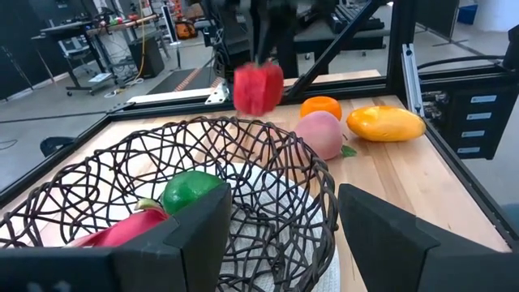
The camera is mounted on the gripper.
**Fingertips to the pink dragon fruit at (122, 231), what's the distance? Report lengths in millimetres. Answer in JSON.**
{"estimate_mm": 181}

